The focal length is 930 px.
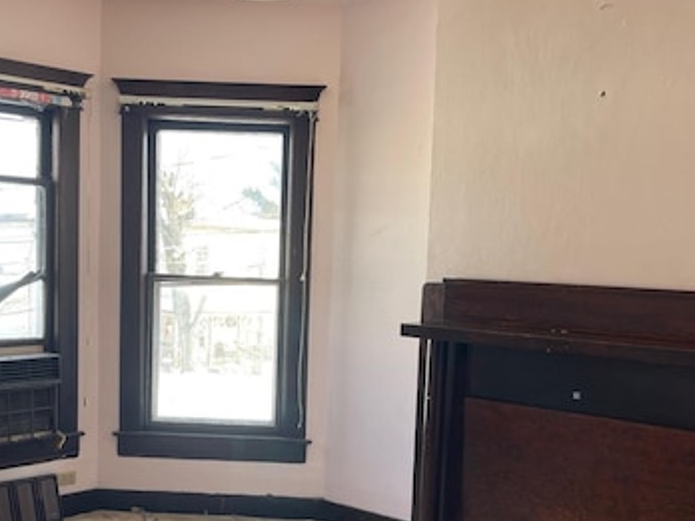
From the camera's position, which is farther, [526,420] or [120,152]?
[120,152]

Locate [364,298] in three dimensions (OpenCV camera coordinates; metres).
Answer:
(0.08, 0.19, 4.51)

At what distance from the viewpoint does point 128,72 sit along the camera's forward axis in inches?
180

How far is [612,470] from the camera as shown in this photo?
123 inches

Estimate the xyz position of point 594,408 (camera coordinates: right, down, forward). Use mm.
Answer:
(826, 502, 3191)

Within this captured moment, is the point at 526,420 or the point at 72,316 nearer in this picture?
the point at 526,420

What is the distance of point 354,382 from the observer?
14.9ft

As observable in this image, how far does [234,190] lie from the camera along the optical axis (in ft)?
15.2

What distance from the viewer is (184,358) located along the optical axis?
463 cm

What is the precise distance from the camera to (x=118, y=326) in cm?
457

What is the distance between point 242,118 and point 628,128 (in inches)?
77.2

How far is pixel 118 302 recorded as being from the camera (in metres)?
4.56

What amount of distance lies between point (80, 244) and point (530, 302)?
88.8 inches

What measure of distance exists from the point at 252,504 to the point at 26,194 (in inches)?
74.1

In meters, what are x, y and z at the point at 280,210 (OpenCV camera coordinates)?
(-0.34, -0.24, 4.64)

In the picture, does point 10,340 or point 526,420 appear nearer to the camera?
point 526,420

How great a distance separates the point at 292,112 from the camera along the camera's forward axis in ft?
15.0

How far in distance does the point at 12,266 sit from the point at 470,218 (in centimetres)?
215

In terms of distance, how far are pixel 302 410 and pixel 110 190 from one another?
1449mm

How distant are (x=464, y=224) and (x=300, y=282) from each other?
1.20 meters

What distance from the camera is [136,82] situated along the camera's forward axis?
452cm
